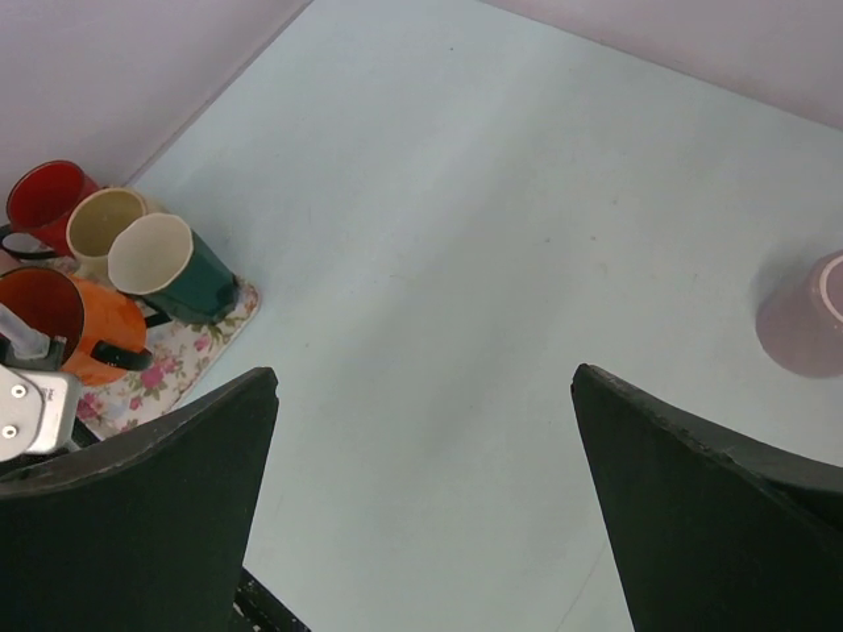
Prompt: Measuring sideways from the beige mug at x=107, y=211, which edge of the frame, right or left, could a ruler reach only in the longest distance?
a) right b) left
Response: a)

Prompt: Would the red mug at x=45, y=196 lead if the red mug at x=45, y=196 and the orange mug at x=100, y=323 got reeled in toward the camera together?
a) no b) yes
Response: a)

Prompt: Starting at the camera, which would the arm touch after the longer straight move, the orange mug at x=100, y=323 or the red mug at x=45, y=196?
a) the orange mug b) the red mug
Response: b)

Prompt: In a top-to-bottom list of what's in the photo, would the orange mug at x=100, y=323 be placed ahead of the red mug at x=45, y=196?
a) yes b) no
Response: b)

